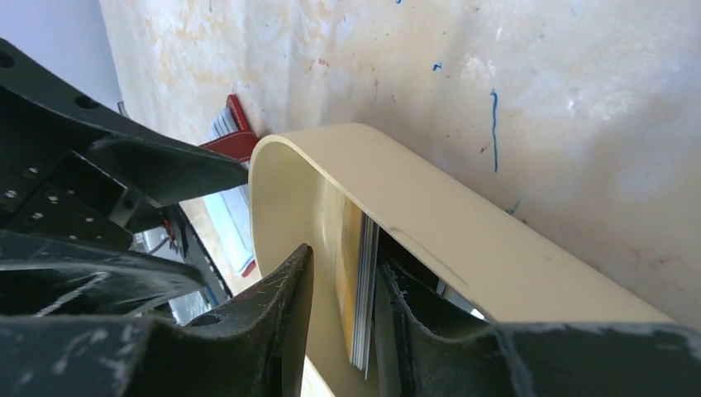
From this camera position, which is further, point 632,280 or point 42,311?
point 42,311

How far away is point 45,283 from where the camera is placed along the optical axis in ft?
0.457

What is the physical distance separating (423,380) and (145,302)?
13.7 centimetres

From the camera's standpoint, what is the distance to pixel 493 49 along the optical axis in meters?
0.101

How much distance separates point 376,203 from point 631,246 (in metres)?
0.064

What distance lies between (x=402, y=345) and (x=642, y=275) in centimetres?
6.5

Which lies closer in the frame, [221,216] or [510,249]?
[510,249]

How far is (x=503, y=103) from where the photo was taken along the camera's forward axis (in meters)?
0.103

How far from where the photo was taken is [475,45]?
104 millimetres

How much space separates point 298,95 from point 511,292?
0.483 ft

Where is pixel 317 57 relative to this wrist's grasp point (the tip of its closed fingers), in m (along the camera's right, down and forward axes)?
(-0.011, -0.087, 0.017)

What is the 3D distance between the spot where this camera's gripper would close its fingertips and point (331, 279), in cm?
3.5

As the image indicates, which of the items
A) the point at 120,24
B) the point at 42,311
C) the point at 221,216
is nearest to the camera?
the point at 42,311

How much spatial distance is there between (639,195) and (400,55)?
84mm

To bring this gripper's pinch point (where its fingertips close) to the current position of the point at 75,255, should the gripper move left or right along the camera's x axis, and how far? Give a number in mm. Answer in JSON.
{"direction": "left", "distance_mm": 96}

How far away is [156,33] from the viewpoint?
371 millimetres

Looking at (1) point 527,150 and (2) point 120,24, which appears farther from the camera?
(2) point 120,24

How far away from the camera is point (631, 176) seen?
0.083 meters

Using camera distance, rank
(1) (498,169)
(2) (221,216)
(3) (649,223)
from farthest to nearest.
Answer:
(2) (221,216) > (1) (498,169) > (3) (649,223)

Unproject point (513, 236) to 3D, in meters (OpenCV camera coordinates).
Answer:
(0.045, 0.010, 0.098)

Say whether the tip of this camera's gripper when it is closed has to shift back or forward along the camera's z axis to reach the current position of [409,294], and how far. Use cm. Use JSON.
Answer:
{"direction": "back", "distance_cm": 5.7}

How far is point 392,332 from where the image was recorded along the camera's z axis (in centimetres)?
8.5

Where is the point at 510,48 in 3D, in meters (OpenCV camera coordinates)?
(0.044, -0.042, 0.097)

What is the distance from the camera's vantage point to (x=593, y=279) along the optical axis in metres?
0.090

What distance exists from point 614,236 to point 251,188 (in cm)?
13.0

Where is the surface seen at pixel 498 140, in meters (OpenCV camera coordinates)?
(0.045, -0.018, 0.107)

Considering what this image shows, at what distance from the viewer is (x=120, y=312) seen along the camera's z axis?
159 mm
